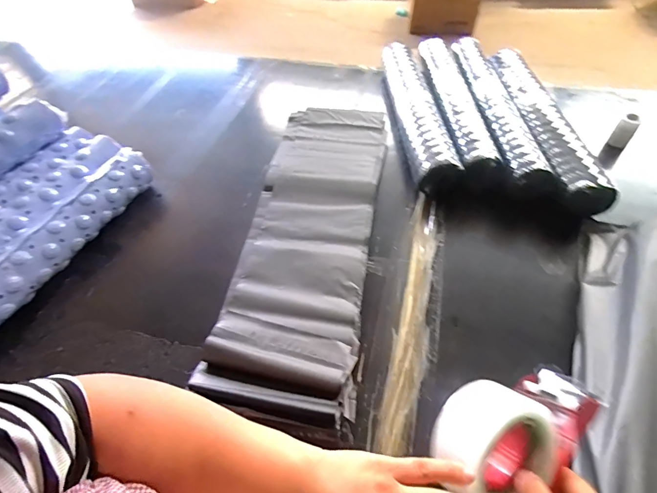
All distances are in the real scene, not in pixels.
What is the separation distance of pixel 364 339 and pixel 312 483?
1.002 feet

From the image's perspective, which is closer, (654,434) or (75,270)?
(654,434)

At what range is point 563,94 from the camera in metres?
1.081

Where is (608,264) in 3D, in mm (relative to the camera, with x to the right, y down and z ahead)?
(479, 31, 638)

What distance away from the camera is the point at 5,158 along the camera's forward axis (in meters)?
0.769

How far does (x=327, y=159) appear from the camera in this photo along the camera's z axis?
85.3 centimetres

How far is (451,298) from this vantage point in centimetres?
64.8

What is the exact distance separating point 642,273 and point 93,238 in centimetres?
97.1

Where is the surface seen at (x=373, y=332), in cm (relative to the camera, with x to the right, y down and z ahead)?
(7.2, 13.8, 60.5)

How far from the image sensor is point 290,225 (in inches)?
28.88

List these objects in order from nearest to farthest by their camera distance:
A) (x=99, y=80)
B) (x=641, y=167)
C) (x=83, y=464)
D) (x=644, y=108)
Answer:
(x=83, y=464) < (x=641, y=167) < (x=644, y=108) < (x=99, y=80)

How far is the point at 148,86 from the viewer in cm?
127.8

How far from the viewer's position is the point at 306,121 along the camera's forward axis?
980 millimetres

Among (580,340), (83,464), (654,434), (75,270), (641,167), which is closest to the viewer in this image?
(83,464)

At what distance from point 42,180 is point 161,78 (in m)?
0.703

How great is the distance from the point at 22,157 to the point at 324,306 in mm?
733

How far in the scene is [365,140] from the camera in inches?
34.80

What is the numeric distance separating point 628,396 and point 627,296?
17.8 centimetres

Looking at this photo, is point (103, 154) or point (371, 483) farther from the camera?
point (103, 154)

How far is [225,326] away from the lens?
54.8 centimetres

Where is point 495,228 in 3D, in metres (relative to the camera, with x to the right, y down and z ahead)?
(0.371, -0.041, 0.831)

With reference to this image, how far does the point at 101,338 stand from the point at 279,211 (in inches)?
14.87

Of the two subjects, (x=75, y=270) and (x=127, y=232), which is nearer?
(x=75, y=270)
